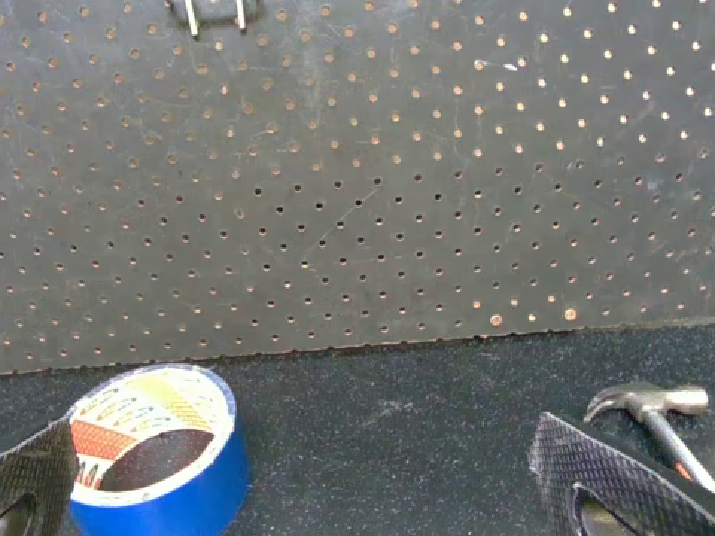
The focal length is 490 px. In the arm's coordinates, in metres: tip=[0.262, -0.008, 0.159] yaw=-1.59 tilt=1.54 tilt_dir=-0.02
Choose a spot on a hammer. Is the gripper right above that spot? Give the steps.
Hammer: at (660, 414)
Going straight down, the gripper lands: below the image
Offset right in the image ≈ 0.179 m
Offset up in the image ≈ 0.121 m
Image right, in the arm's axes = (cos(yaw), sin(yaw)) = (cos(-1.59), sin(-1.59)) = (-0.019, -1.000)
Image up, in the arm's axes = (-sin(yaw), cos(yaw)) = (1.000, -0.019)
Move = offset right × image right + offset up × image up = 0.179 × (-0.019, -1.000) + 0.121 × (1.000, -0.019) = (0.118, -0.181) m
Target = tip + move = (0.262, -0.008) + (0.118, -0.181) = (0.380, -0.189) m
Length of the move = √(0.118² + (-0.181)²) = 0.216 m
Lined up (within 0.02 m)? 0.216 ≥ 0.02, so no
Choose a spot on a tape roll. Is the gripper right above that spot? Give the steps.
Tape roll: at (154, 445)
Going straight down, the gripper lands: below the image
Offset right in the image ≈ -0.105 m
Offset up in the image ≈ 0.127 m
Image right, in the arm's axes = (cos(yaw), sin(yaw)) = (cos(-1.59), sin(-1.59)) = (-0.019, -1.000)
Image up, in the arm's axes = (-sin(yaw), cos(yaw)) = (1.000, -0.019)
Move = offset right × image right + offset up × image up = -0.105 × (-0.019, -1.000) + 0.127 × (1.000, -0.019) = (0.129, 0.103) m
Target = tip + move = (0.262, -0.008) + (0.129, 0.103) = (0.391, 0.095) m
Length of the move = √(0.129² + 0.103²) = 0.165 m
Lined up (within 0.02 m)? 0.165 ≥ 0.02, so no
